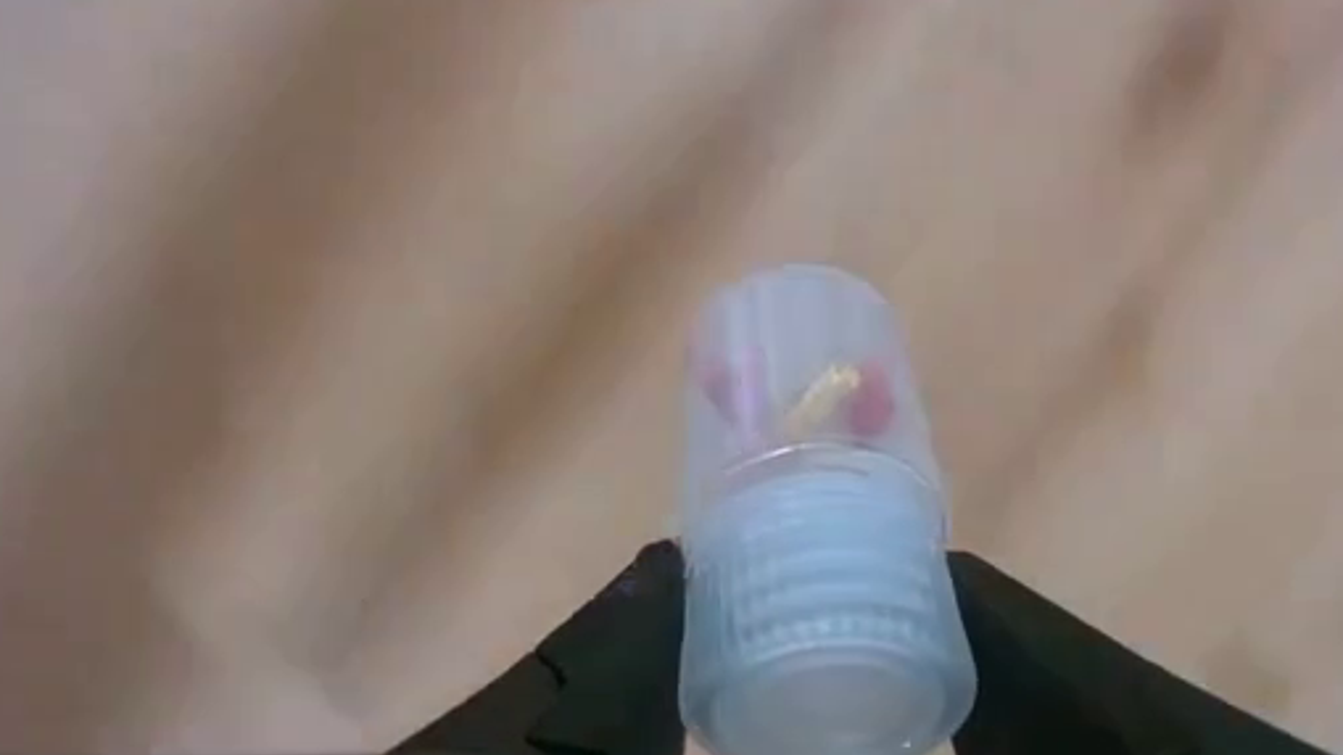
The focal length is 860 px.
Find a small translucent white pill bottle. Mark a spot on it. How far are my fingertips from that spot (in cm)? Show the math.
Where the fingertips would meet: at (827, 599), depth ≈ 11.0 cm
Small translucent white pill bottle: at (827, 650), depth ≈ 8.0 cm
Ahead = object depth − fingertip depth = 8.0 − 11.0 = -3.0 cm
Right of the fingertips ≈ -0.3 cm
Down from the fingertips ≈ 0.0 cm
Distance = √(ahead² + right² + down²) = √((-3.0)² + (-0.3)² + 0.0²) = 3.0 cm
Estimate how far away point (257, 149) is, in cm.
15.1
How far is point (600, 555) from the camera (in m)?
0.186
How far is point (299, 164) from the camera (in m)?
0.153
